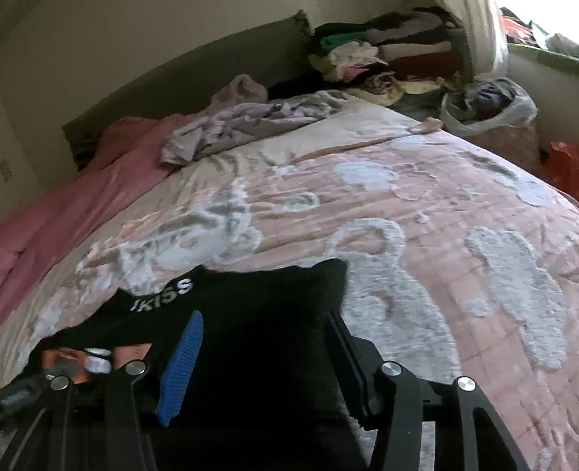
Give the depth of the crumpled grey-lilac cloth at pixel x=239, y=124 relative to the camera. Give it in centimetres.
I'd estimate 91.2 centimetres.
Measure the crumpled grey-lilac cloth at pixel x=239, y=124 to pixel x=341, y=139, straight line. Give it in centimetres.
Around 43.1 centimetres.
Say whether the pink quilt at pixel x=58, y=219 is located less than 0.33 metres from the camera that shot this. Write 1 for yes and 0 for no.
0
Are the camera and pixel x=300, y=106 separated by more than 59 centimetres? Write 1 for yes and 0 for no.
1
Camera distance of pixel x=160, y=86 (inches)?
It's 63.0 inches away.
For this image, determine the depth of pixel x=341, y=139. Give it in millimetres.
Approximately 658 millimetres.
